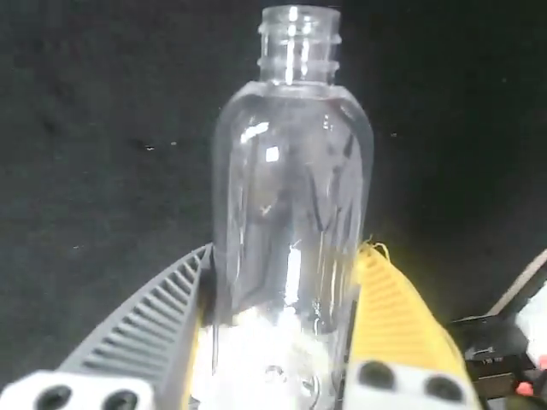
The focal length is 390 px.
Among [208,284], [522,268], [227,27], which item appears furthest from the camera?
[522,268]

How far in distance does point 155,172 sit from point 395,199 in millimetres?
133

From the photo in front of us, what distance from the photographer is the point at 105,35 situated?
6.95 inches

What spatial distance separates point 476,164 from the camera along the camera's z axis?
0.206 metres

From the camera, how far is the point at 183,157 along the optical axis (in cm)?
20.5

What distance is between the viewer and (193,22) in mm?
174

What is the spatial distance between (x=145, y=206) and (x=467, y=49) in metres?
0.180

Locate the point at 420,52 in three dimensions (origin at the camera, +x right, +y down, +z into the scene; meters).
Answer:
(0.071, -0.068, 0.179)

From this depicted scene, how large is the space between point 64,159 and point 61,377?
0.519ft

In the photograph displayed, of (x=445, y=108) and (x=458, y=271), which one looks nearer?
(x=445, y=108)

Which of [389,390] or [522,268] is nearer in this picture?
[389,390]

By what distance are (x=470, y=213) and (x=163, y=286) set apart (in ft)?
0.601

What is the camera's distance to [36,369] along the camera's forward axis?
286 mm

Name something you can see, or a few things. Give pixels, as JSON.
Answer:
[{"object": "clear plastic bottle", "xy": [291, 170]}]

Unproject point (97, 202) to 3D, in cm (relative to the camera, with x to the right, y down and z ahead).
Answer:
(-9.4, 0.1, 21.8)

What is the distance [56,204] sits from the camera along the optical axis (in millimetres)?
219

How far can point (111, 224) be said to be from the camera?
8.86 inches

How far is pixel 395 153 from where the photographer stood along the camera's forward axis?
0.203 m
